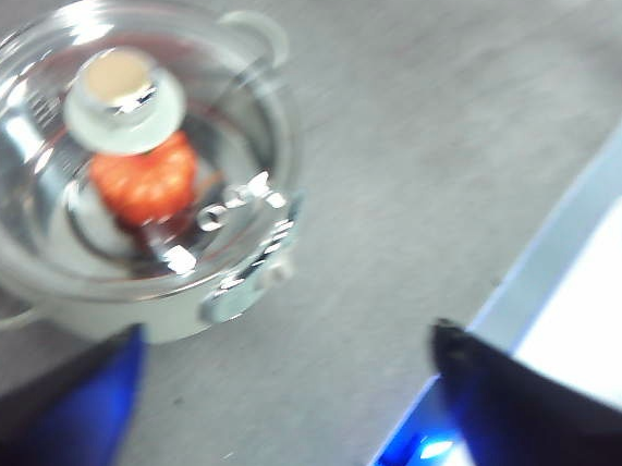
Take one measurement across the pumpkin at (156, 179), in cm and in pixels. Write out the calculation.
Real size ≈ 8.0 cm
Opposite edges: (100, 196), (197, 168)
Apparent size = √((197 − 100)² + (196 − 168)²) = 101 px
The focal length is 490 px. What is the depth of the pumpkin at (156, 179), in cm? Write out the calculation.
Depth = focal length × real size / apparent size = 490 × 8.0 / 101 = 38.8 cm
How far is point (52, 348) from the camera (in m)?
0.417
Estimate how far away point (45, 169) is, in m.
0.405
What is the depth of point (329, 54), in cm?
57.9
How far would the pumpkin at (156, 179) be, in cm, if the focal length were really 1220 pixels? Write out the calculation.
Depth = focal length × real size / apparent size = 1220 × 8.0 / 101 = 96.6 cm
